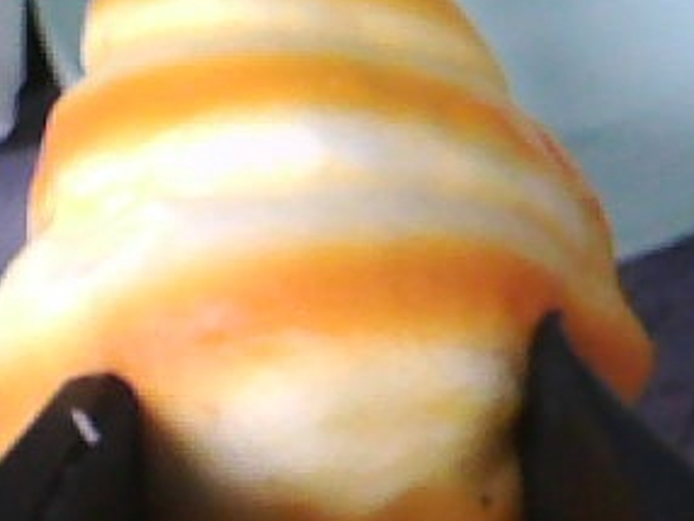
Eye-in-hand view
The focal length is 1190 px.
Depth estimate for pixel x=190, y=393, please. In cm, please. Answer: 10.0 cm.
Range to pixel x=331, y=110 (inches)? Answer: Approximately 4.2 in.
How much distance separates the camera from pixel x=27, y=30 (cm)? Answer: It's roughly 27.6 cm from the lens.
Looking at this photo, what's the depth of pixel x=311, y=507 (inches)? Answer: 3.9 in, roughly.
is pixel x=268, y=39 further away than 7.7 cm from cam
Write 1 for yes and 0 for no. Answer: 1
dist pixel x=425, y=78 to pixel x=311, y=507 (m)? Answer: Around 0.042 m.
